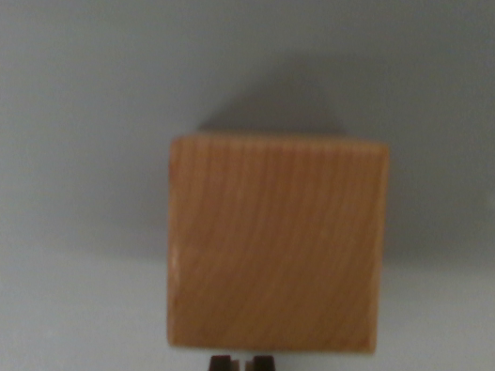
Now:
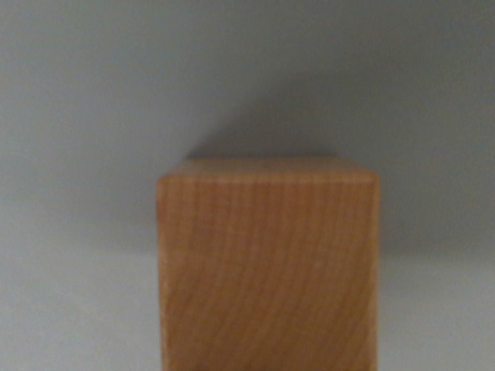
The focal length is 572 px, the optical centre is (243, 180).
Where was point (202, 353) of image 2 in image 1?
moved
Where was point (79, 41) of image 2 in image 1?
out of view
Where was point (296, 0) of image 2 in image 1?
out of view
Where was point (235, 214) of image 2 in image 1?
moved
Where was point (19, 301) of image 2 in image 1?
out of view
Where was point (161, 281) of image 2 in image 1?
moved
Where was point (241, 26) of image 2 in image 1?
out of view
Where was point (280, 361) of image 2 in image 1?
moved
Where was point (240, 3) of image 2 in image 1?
out of view
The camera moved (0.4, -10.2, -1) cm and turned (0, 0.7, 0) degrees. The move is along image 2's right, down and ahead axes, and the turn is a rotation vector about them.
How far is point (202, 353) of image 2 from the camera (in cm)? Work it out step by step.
In image 1: it moved, so can't triangulate
Depth by eye ~ 11.4 cm
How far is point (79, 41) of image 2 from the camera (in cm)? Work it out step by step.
In image 1: out of view, so can't triangulate
Depth by eye ~ 15.1 cm
